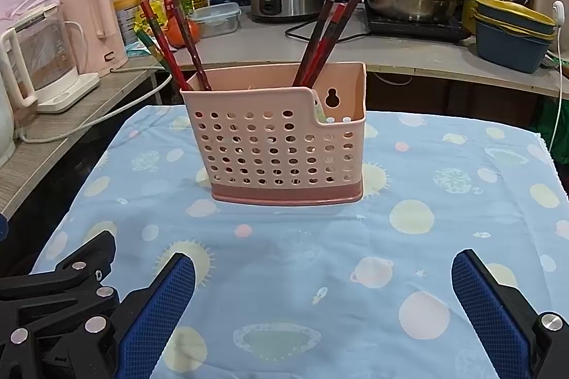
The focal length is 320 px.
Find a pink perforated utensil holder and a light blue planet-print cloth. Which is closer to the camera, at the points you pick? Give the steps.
Pink perforated utensil holder: pixel (266, 150), depth: about 32.6 cm
Light blue planet-print cloth: pixel (323, 357), depth: about 23.0 cm
Depths: 23.0 < 32.6
Closer to the camera: light blue planet-print cloth
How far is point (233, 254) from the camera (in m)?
0.315
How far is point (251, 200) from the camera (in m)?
0.371
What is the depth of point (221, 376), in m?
0.214
